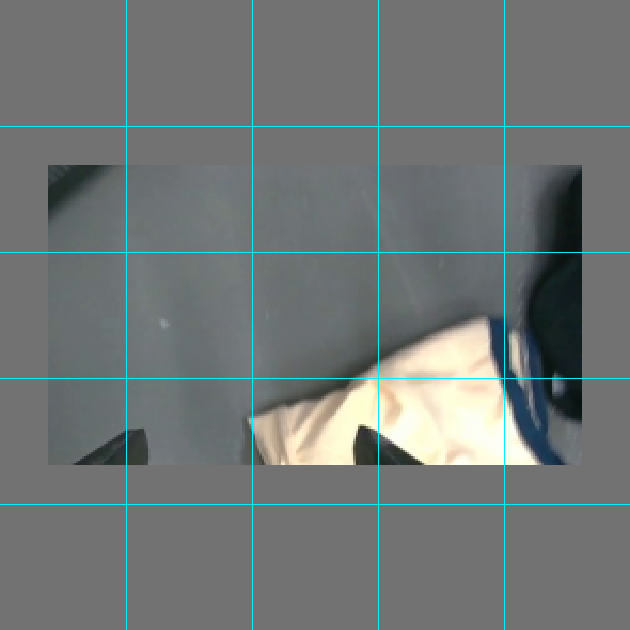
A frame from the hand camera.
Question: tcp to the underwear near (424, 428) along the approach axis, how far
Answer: Looks like 0.09 m.

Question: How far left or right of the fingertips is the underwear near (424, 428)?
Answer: It comes to 0.11 m right.

